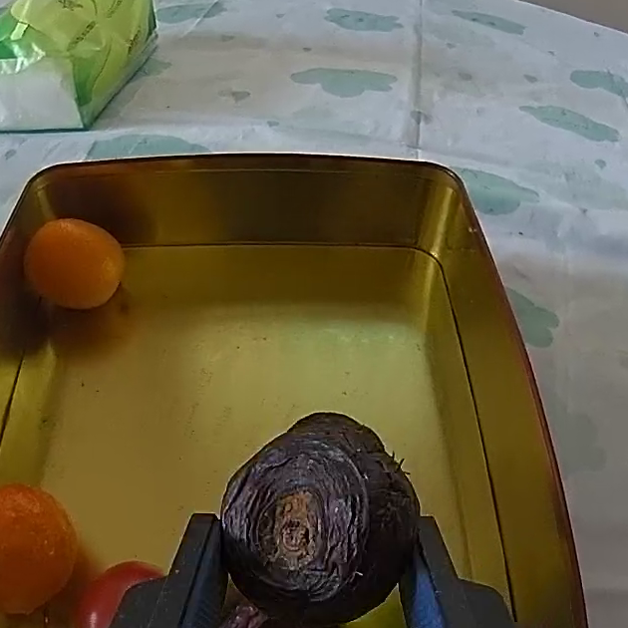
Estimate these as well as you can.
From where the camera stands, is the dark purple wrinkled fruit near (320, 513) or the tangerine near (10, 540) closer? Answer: the dark purple wrinkled fruit
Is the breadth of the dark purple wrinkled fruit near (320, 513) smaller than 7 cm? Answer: yep
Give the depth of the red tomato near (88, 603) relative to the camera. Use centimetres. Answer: roughly 14.6 cm
